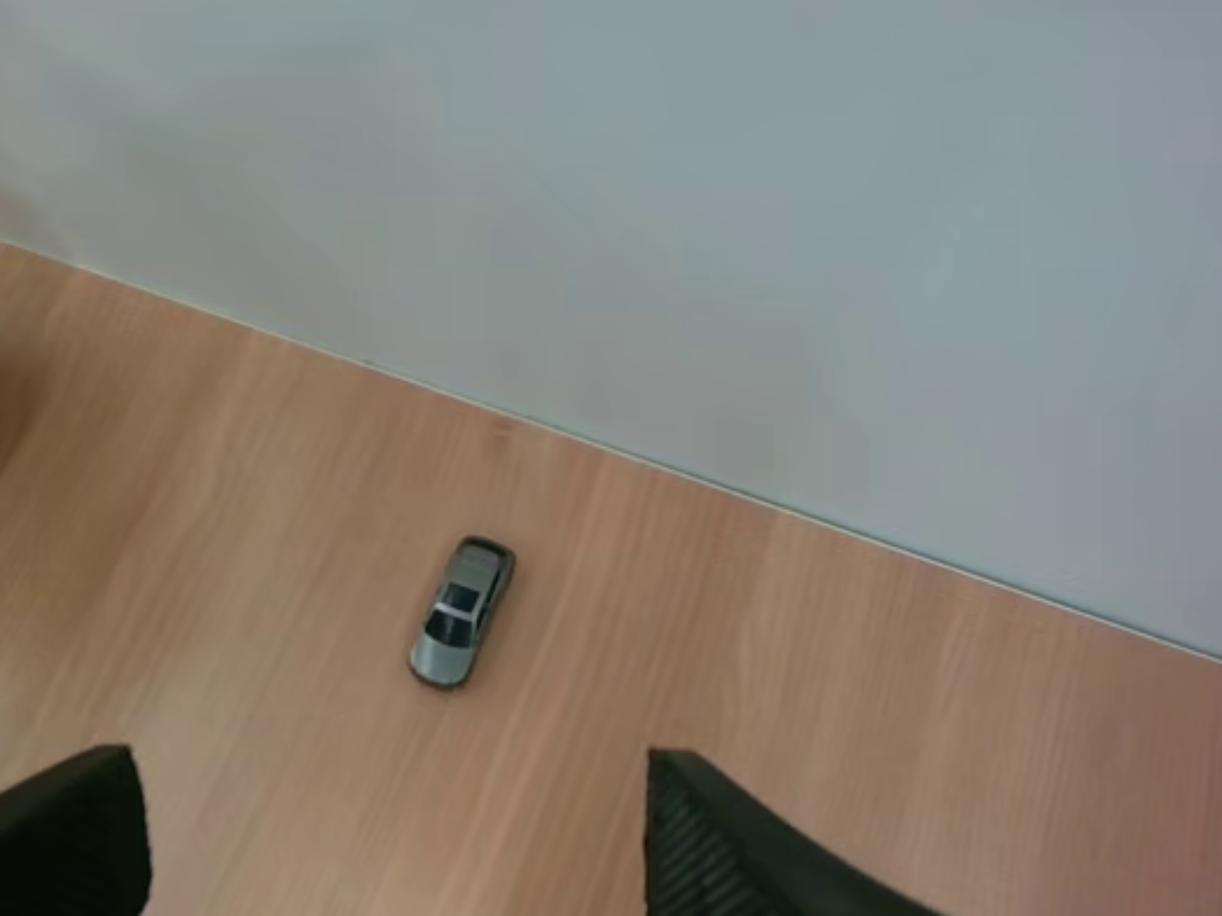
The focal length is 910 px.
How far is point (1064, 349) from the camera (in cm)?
24.9
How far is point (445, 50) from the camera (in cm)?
23.4
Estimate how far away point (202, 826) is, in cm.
36.6
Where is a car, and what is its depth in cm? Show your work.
Position in the image: (477, 576)
Edge pixels: (432, 682), (492, 540)
Size in the image = √((492 − 432)² + (682 − 540)²) = 154 px
Physical size ≈ 6.4 cm
Distance from the camera = focal length × physical size ÷ size in the image = 910 × 6.4 ÷ 154 = 37.8 cm
